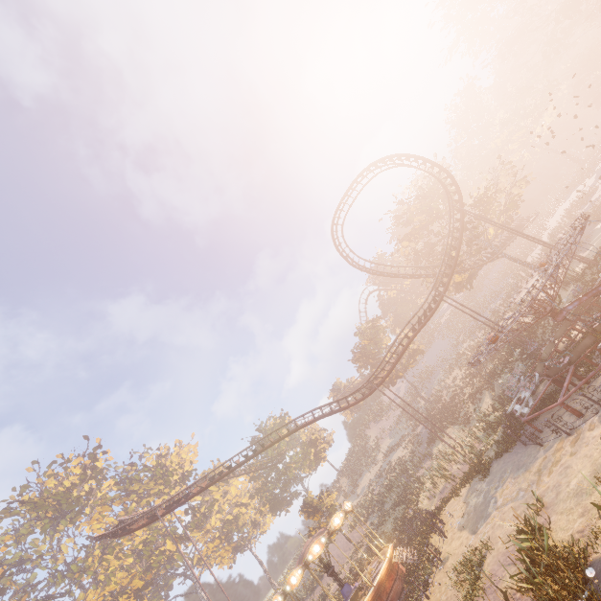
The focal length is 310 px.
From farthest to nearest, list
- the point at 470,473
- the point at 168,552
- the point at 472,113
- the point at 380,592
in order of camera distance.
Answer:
the point at 472,113, the point at 168,552, the point at 470,473, the point at 380,592

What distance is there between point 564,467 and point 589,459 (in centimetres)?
143

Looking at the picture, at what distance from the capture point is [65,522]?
43860 mm

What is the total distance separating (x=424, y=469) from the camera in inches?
1275

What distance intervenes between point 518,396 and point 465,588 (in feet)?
37.9

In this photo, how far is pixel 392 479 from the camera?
39.5 meters

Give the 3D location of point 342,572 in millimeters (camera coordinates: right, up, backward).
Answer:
(4693, -30118, -33716)

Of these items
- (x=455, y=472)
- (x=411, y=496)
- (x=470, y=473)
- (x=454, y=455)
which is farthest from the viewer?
(x=411, y=496)

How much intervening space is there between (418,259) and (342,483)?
47.7 meters

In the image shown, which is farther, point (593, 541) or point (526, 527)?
point (526, 527)

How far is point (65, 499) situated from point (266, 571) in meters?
33.9

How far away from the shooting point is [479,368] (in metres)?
38.1

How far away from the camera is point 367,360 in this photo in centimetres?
5229

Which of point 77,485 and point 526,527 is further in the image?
point 77,485

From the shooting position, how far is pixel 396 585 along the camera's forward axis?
18141mm

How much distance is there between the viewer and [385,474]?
145 ft

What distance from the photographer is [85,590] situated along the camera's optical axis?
42.3 meters

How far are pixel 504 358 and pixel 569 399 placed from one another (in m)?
18.7

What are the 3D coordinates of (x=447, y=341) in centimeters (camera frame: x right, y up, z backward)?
(3000, -846, -6241)

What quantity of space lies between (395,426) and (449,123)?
198ft

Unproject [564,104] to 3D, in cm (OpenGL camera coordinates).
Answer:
(6501, 4835, -7546)

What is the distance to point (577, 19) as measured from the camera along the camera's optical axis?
160 ft

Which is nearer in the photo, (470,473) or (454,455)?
(470,473)
